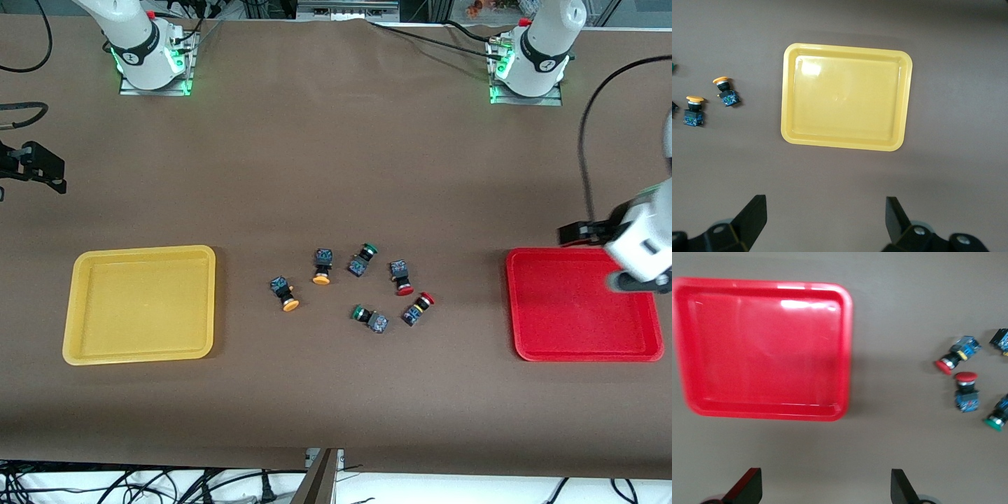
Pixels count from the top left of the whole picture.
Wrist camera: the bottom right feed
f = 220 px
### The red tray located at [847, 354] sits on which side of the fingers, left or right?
From the hand's current position, the red tray located at [847, 354] is to the right.

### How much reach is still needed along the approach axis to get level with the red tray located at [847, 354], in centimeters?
Projected onto the approach axis, the distance from the fingertips to the red tray located at [847, 354] comes to 26.5 centimeters.

